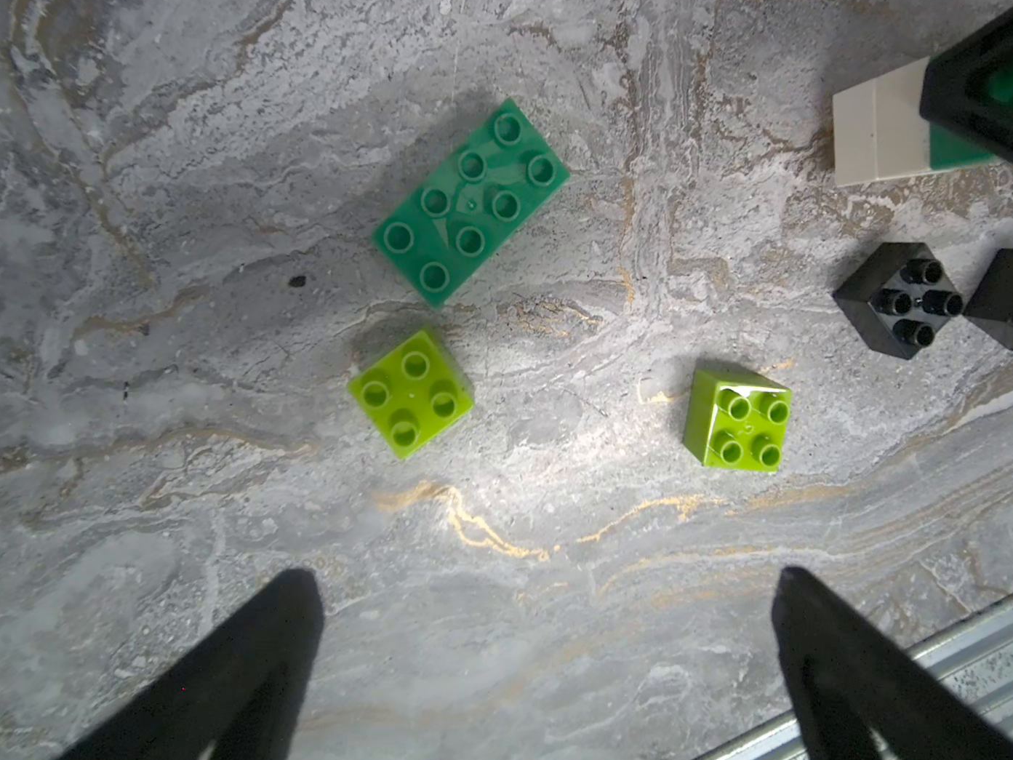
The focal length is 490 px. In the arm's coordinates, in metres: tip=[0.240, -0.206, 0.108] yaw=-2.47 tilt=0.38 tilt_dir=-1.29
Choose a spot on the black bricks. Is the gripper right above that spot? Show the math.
Black bricks: pixel (899, 297)
Spot straight below the gripper: (511, 435)
Offset right in the picture ≈ 0.144 m
Offset up in the picture ≈ 0.049 m
Picture right, in the arm's axes = (cos(yaw), sin(yaw)) = (cos(-2.47), sin(-2.47)) = (-0.783, -0.622)
Picture up, in the arm's axes = (-sin(yaw), cos(yaw)) = (0.622, -0.783)
Move = offset right · picture right + offset up · picture up = 0.144 · (-0.783, -0.622) + 0.049 · (0.622, -0.783) = (-0.082, -0.128) m
Target = tip + move = (0.240, -0.206) + (-0.082, -0.128) = (0.158, -0.334) m
Distance to move = √((-0.082)² + (-0.128)²) = 0.152 m
Lined up (within 0.02 m)? 0.152 ≥ 0.02, so no
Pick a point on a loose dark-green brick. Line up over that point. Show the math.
Loose dark-green brick: pixel (470, 205)
Spot straight below the gripper: (511, 435)
Offset right in the picture ≈ -0.014 m
Offset up in the picture ≈ 0.079 m
Picture right, in the arm's axes = (cos(yaw), sin(yaw)) = (cos(-2.47), sin(-2.47)) = (-0.783, -0.622)
Picture up, in the arm's axes = (-sin(yaw), cos(yaw)) = (0.622, -0.783)
Move = offset right · picture right + offset up · picture up = -0.014 · (-0.783, -0.622) + 0.079 · (0.622, -0.783) = (0.060, -0.053) m
Target = tip + move = (0.240, -0.206) + (0.060, -0.053) = (0.300, -0.259) m
Distance to move = √(0.060² + (-0.053)²) = 0.080 m
Lined up before moving (within 0.02 m)? 0.080 ≥ 0.02, so no
